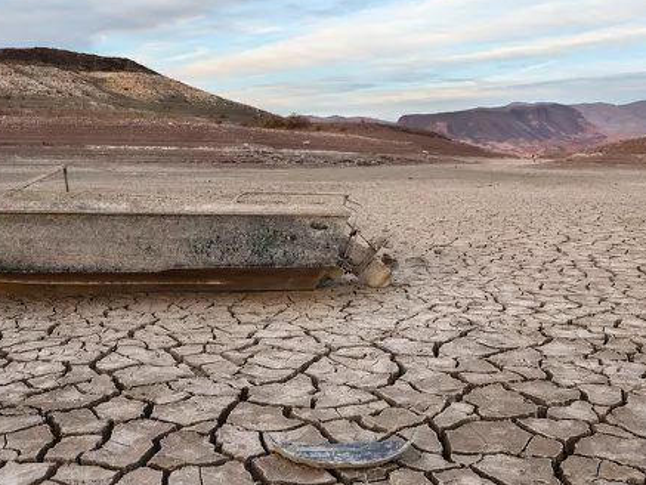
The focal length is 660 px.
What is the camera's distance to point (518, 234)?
787cm

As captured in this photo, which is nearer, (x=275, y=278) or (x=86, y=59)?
(x=275, y=278)

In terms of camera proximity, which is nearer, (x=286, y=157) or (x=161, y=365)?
(x=161, y=365)

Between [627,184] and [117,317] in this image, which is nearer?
[117,317]

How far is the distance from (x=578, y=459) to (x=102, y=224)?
129 inches

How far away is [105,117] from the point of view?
85.9 ft

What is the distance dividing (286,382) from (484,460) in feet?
3.59

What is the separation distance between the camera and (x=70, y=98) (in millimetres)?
35532

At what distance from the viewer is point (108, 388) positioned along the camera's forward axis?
10.3 ft

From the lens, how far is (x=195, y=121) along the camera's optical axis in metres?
28.5

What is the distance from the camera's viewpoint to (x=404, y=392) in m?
3.15

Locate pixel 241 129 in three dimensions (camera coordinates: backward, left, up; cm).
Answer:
(-2625, 328, 454)

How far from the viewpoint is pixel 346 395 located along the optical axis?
10.2 feet

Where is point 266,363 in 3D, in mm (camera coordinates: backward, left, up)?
(-3518, 304, -648)

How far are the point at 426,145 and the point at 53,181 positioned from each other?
63.1 ft

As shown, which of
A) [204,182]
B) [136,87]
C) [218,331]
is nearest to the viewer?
[218,331]

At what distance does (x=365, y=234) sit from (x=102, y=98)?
35.5 metres

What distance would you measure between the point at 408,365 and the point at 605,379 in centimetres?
96

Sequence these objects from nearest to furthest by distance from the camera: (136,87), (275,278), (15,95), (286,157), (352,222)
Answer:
(275,278), (352,222), (286,157), (15,95), (136,87)

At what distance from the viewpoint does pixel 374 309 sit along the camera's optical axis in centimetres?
455

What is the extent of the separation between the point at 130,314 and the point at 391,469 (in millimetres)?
2472

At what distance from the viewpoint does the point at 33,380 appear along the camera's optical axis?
10.5 ft

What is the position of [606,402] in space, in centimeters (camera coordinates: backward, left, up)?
(-304, -129, -73)
